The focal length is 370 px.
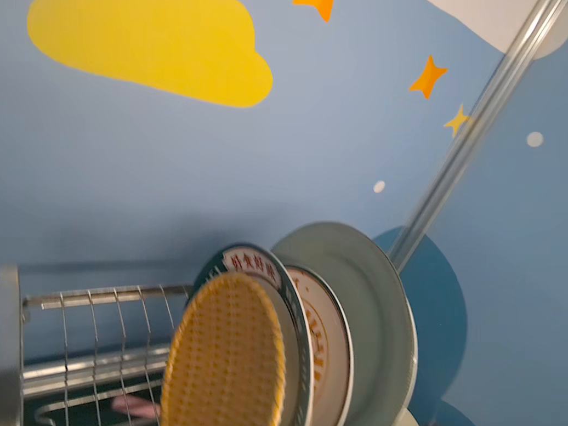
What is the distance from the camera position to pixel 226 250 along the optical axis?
1.178ft

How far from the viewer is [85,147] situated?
0.420 m

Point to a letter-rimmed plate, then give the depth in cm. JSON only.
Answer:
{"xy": [300, 324], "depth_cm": 27.8}

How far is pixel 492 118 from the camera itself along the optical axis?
0.709 m

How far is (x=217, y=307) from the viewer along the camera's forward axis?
12.92 inches

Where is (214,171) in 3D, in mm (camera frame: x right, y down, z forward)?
(-97, -51, 522)

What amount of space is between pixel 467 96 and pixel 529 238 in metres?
0.271

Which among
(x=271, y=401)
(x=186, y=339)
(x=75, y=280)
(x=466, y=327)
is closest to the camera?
(x=271, y=401)

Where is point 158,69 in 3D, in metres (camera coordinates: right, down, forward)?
(-0.134, -0.142, 0.408)

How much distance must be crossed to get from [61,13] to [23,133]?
11.9 centimetres

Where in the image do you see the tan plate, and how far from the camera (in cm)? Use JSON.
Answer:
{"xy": [223, 398], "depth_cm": 29.7}

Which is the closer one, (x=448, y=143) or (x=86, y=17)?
(x=86, y=17)

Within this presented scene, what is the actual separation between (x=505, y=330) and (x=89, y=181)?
28.95 inches

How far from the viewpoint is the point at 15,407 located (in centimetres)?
20.3

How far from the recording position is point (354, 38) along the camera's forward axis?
0.501 meters

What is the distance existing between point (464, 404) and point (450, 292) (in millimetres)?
216

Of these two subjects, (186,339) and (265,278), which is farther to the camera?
(186,339)

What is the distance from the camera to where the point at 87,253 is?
19.62 inches

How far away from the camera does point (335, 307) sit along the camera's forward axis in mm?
326
